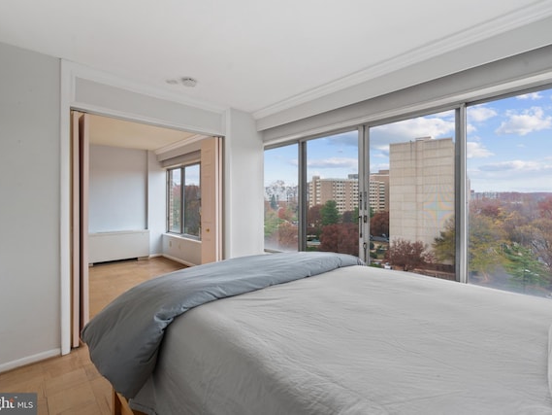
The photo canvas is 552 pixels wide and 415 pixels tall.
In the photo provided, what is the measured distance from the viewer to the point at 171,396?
123 centimetres

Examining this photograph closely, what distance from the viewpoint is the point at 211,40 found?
220 cm

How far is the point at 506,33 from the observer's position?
1.94 metres

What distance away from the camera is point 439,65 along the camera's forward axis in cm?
228

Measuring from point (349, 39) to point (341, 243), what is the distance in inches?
82.8

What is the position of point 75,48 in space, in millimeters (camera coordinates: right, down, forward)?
(-1616, -1282, 2327)

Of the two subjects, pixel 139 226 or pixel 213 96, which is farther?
pixel 139 226

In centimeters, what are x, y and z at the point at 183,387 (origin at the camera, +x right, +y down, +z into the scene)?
(-37, 72, 115)

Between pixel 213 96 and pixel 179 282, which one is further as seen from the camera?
pixel 213 96

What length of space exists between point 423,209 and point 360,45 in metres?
1.55

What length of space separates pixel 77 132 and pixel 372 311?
9.30 feet

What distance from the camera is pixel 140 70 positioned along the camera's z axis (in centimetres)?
271

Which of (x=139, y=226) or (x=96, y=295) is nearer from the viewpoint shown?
(x=96, y=295)

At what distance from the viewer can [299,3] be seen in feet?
5.92

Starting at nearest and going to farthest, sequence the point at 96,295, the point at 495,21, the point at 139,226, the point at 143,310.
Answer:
1. the point at 143,310
2. the point at 495,21
3. the point at 96,295
4. the point at 139,226

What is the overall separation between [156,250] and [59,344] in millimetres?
4278

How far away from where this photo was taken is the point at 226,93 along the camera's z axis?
3.27 metres

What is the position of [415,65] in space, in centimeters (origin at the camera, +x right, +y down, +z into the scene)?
(119, -121, 242)

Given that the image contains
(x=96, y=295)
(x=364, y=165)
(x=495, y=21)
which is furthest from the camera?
(x=96, y=295)

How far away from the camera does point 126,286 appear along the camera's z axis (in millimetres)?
4334

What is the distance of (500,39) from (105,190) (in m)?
6.69

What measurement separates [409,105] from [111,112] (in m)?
2.84

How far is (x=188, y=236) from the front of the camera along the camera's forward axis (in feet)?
20.0
